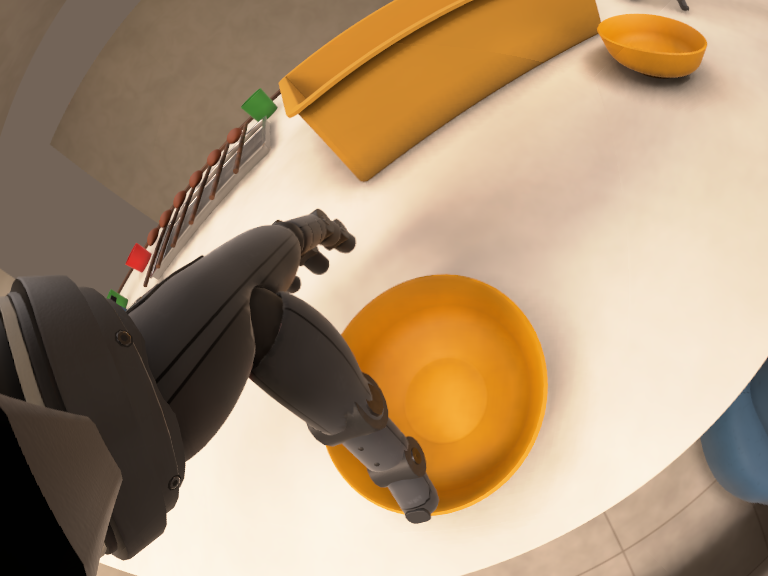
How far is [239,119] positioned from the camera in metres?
4.245

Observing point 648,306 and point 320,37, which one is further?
point 320,37

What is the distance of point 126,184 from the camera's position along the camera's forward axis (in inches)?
160.32

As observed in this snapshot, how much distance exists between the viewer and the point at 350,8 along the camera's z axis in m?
3.479

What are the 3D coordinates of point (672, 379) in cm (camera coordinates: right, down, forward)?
(17.0, 5.4, 12.2)

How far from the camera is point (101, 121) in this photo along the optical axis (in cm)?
311.4

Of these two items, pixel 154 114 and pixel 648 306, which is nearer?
pixel 648 306

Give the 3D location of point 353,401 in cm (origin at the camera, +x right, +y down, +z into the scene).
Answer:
(-1.0, 3.6, 9.5)

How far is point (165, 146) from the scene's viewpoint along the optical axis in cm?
399.6

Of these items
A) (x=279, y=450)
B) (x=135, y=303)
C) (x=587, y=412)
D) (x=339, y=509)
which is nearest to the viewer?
(x=135, y=303)

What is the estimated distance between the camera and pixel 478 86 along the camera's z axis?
1.028 ft

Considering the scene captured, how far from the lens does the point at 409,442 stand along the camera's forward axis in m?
0.115

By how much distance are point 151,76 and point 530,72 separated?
5.603 metres

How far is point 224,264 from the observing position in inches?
3.16

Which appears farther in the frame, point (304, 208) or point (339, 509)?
point (304, 208)

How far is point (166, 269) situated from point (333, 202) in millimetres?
723

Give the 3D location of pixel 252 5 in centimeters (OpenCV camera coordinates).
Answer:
(-195.3, -419.5, 297.1)

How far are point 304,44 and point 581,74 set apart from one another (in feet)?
16.990

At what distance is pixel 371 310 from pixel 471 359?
74mm

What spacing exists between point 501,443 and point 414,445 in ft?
0.222

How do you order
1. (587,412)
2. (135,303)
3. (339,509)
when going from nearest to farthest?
(135,303) → (587,412) → (339,509)

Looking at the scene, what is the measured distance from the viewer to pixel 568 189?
0.217 m
